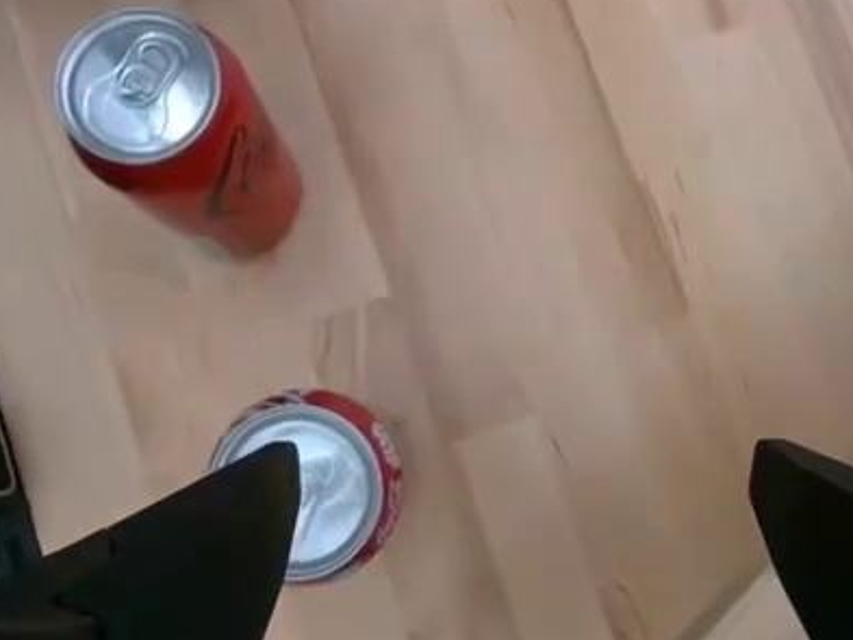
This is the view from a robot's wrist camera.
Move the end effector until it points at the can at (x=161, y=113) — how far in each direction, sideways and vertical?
4.4 inches left, 1.8 inches up
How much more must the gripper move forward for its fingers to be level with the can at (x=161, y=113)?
Approx. 5.8 inches
